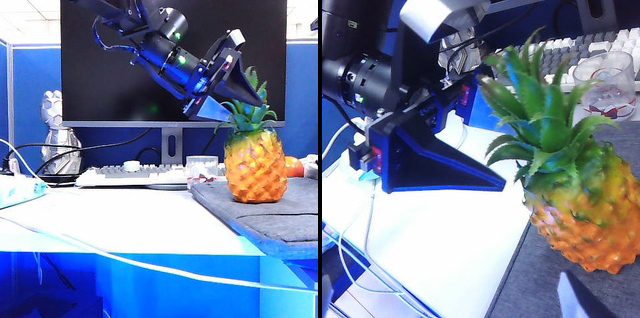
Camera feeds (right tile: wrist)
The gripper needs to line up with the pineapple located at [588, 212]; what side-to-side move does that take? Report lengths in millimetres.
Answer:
Maybe 91 millimetres right.
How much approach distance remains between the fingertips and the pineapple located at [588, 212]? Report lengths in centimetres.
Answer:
10.8 centimetres ahead.
